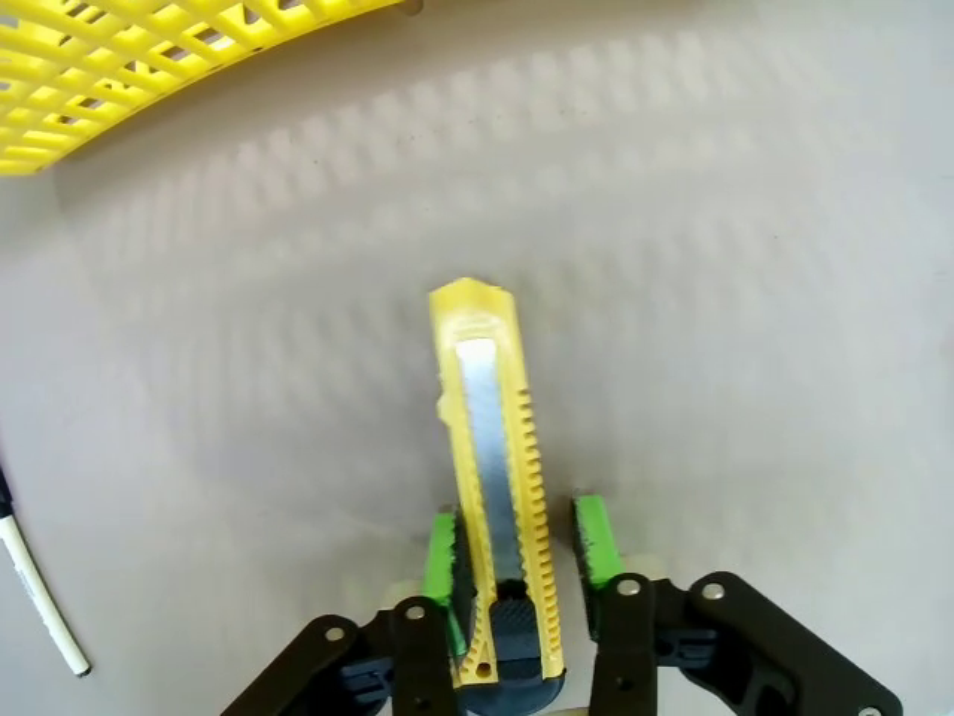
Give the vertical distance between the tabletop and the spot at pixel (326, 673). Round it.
approx. 3 in
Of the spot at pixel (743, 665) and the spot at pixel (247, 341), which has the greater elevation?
the spot at pixel (743, 665)
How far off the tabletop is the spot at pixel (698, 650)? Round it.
approx. 3 in
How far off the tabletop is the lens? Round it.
approx. 6 in
